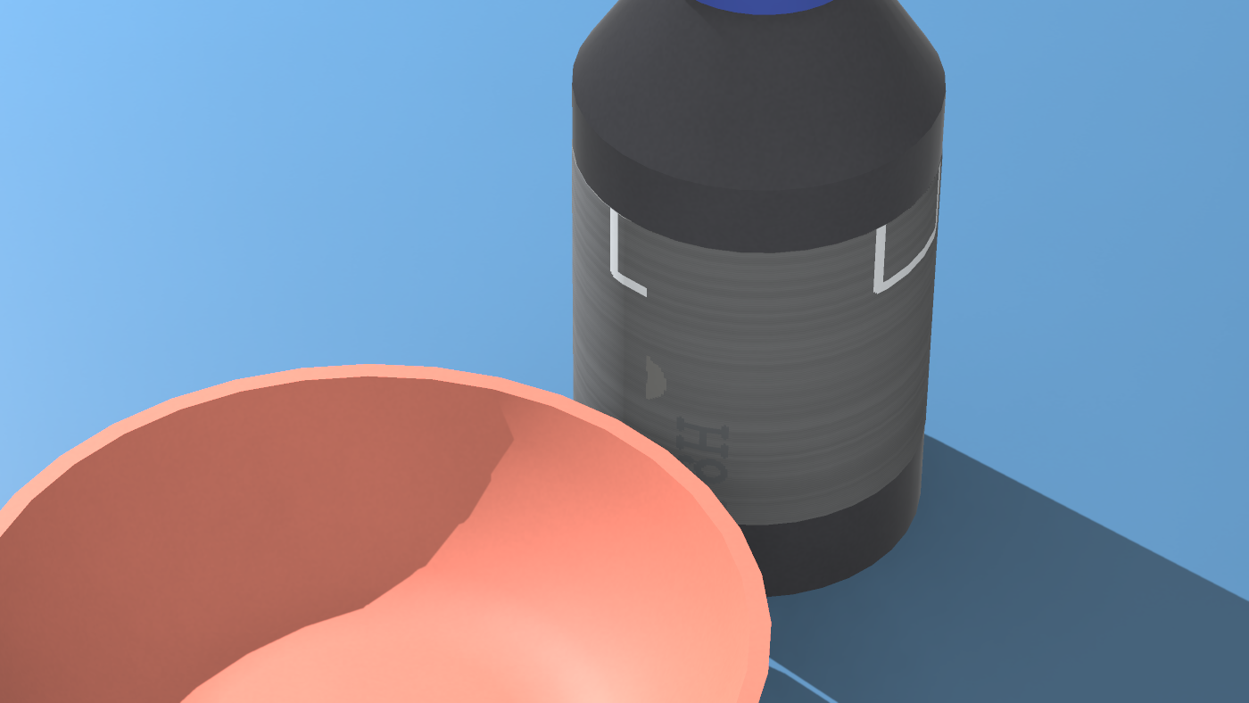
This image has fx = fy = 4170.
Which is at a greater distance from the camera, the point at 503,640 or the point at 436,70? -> point at 436,70
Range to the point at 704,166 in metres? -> 0.595
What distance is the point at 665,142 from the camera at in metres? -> 0.597
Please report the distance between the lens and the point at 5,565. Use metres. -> 0.611
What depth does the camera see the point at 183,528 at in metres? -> 0.634
